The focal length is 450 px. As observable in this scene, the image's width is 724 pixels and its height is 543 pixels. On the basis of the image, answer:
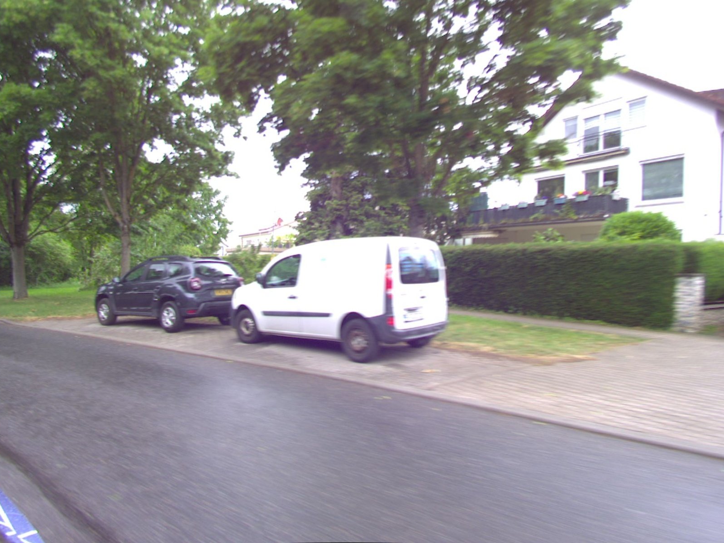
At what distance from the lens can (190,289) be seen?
9.45 meters

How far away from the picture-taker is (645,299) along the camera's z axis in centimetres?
1032

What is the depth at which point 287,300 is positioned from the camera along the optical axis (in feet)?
24.4

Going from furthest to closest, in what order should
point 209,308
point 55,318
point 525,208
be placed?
1. point 525,208
2. point 55,318
3. point 209,308

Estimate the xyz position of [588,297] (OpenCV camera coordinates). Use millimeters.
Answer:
(5651, 633, 11440)

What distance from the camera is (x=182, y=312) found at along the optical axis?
9.51m

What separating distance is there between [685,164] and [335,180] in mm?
14928

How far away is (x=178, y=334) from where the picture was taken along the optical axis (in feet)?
30.5

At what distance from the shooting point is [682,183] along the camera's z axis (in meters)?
18.7

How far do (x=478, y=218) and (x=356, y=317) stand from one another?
64.4 feet

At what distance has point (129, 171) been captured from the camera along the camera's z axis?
582 inches

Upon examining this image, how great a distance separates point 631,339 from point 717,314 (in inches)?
155

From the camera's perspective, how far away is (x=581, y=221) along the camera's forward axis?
21029mm

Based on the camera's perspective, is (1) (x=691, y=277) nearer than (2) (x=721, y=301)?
Yes

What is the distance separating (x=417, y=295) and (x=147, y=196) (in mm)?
13489

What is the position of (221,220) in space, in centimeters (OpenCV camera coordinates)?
(-2379, -834, 7554)

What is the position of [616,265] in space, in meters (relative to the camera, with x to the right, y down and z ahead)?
(6.00, -0.14, 10.85)

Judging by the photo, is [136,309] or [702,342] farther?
[136,309]

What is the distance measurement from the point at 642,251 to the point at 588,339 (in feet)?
11.6

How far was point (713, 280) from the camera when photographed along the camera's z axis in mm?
10236

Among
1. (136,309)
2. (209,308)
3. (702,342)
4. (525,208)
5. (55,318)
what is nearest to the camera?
(702,342)

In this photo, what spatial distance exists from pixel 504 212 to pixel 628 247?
41.8 feet

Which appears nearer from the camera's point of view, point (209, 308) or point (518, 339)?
point (518, 339)
